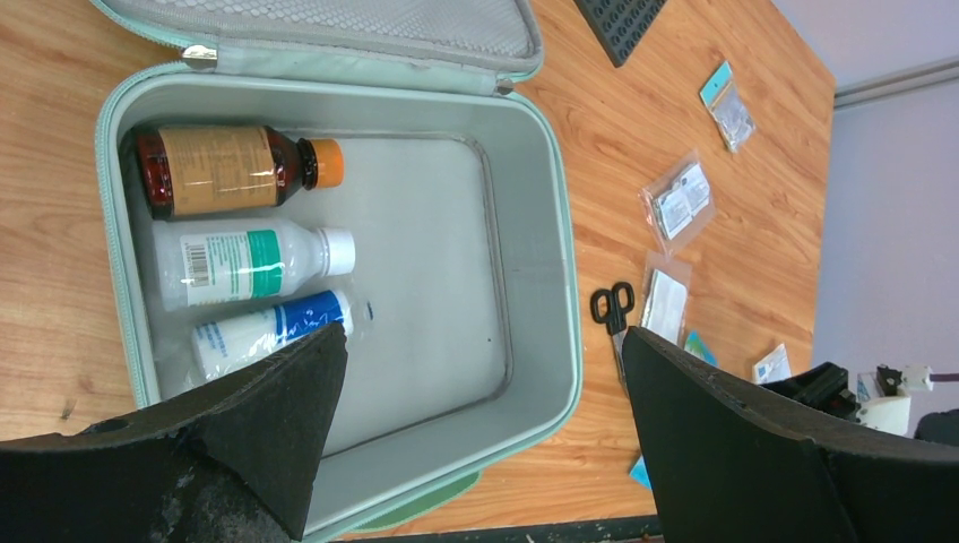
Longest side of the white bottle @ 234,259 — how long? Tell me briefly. 4 in.
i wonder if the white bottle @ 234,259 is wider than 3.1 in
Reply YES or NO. NO
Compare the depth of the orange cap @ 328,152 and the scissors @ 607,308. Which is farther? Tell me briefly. The scissors is the farther one.
